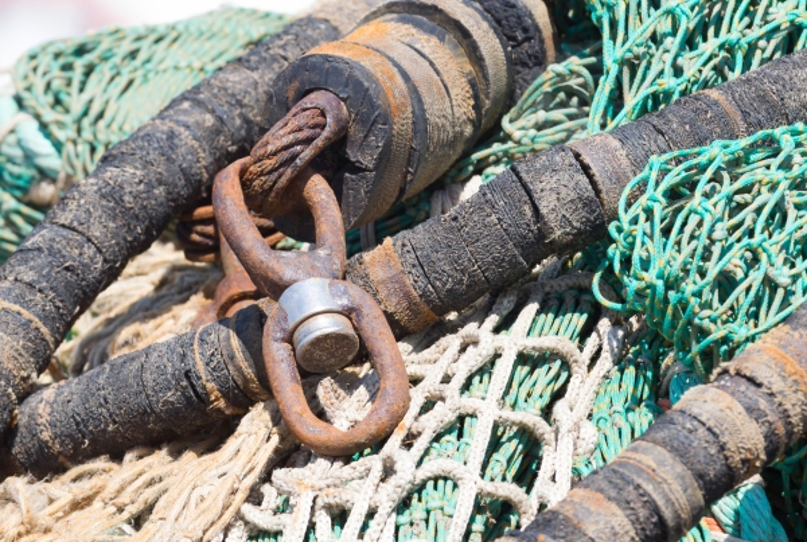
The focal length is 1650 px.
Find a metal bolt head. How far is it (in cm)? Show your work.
Position in the image: (326, 343)
Endpoints: (295, 353), (355, 334)
Size in the image = sqrt((355 - 295)^2 + (353 - 334)^2) = 63 px
Physical size: about 4.0 cm
Depth = focal length * physical size / size in the image = 1650 * 4.0 / 63 = 104.8 cm
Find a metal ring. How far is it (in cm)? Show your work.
Position in the image: (378, 357)
Endpoints: (331, 281), (349, 453)
Size in the image = sqrt((349 - 331)^2 + (453 - 281)^2) = 173 px
Physical size: about 11.2 cm
Depth = focal length * physical size / size in the image = 1650 * 11.2 / 173 = 106.8 cm
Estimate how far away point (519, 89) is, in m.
1.331
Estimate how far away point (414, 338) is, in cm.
117.0
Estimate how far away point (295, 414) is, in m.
1.059
